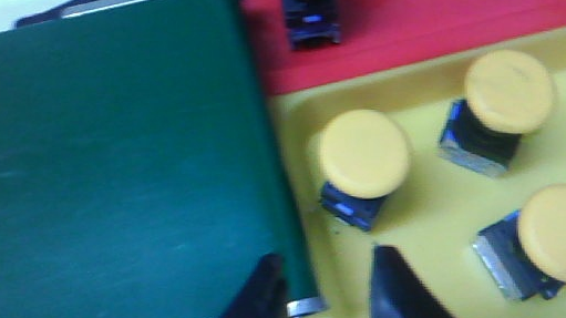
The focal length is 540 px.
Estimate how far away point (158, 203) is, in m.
0.222
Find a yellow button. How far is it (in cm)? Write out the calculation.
Position in the image: (364, 155)
Edge pixels: (319, 154), (409, 154)
Size in the image = 409 − 319 = 90 px
True size ≈ 3.6 cm
Depth = focal length × true size ÷ size in the image = 540 × 3.6 ÷ 90 = 21.6 cm
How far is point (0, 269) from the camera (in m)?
0.214
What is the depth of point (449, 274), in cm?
27.9
